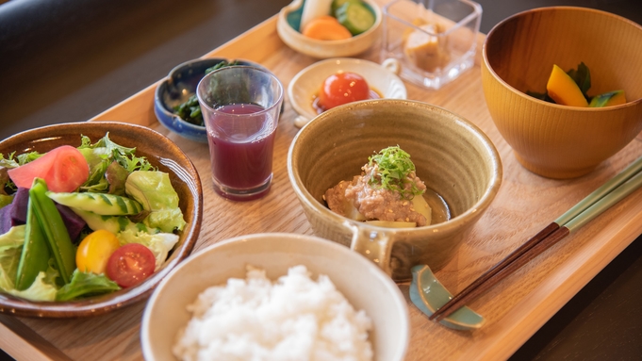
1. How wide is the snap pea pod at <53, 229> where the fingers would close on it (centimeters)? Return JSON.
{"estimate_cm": 1.3}
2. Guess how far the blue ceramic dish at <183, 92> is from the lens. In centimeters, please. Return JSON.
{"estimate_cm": 64.8}
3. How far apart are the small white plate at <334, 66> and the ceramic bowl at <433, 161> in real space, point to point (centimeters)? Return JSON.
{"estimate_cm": 15.7}
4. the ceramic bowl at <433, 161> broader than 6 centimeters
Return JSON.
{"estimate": true}
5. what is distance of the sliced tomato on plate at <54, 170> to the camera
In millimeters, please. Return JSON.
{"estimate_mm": 515}
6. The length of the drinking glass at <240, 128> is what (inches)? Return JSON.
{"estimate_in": 3.3}
